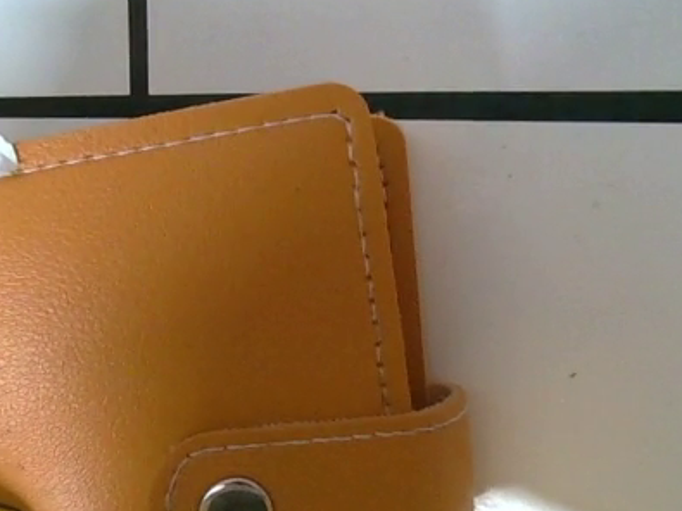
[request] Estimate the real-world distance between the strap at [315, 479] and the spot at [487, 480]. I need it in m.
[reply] 0.035 m.
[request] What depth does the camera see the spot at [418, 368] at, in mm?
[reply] 105 mm.
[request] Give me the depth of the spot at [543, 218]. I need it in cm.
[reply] 9.9 cm.
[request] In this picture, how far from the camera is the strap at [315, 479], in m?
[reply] 0.084 m.
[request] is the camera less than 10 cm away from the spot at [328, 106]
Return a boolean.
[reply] True
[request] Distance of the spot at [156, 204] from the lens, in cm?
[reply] 8.6 cm.
